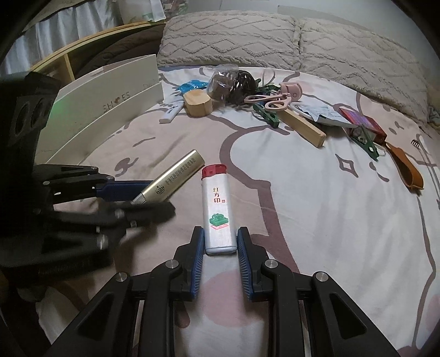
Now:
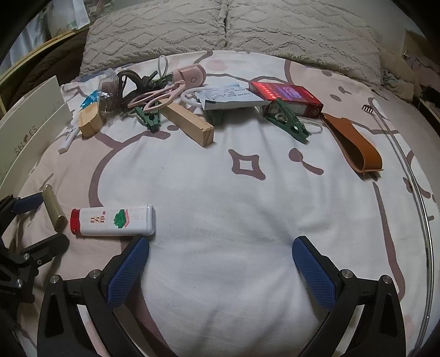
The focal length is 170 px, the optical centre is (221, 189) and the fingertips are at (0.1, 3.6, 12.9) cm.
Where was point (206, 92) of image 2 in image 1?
[306, 108]
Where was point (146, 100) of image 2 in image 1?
[262, 101]
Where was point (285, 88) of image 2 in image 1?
[362, 117]
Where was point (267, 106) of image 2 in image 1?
[353, 129]
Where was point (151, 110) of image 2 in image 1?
[271, 110]
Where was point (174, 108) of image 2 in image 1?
[292, 114]
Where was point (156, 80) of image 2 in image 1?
[260, 86]
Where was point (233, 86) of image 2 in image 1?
[324, 107]
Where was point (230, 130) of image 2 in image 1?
[331, 140]
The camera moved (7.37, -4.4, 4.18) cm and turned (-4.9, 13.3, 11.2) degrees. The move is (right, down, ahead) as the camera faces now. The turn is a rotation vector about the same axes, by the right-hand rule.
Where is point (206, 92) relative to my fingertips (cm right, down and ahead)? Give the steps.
Match in image 1: (306, 108)
Lens distortion: too large to triangulate
Depth by eye ≈ 18.2 cm
Right of the camera ≈ -1.8 cm
Down from the camera ≈ -11.7 cm
Offset = (right, down, depth) − fingertips = (-1.8, -11.7, 18.2) − (0.1, 3.6, 12.9) = (-1.9, -15.3, 5.3) cm
Would closing now pinch that exact spot? no
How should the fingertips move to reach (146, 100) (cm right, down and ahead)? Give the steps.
Match in image 1: (262, 101)
Lens distortion: too large to triangulate
Depth by eye ≈ 17.9 cm
Right of the camera ≈ -9.4 cm
Down from the camera ≈ -11.2 cm
Offset = (right, down, depth) − fingertips = (-9.4, -11.2, 17.9) − (0.1, 3.6, 12.9) = (-9.5, -14.8, 5.0) cm
Would closing now pinch that exact spot? no
